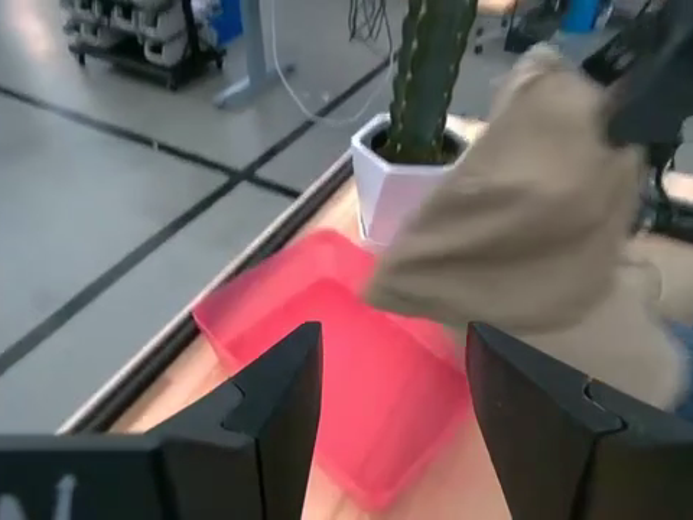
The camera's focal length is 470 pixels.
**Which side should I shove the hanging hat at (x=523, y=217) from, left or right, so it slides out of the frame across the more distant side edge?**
Right

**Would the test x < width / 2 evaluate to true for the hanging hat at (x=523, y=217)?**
No

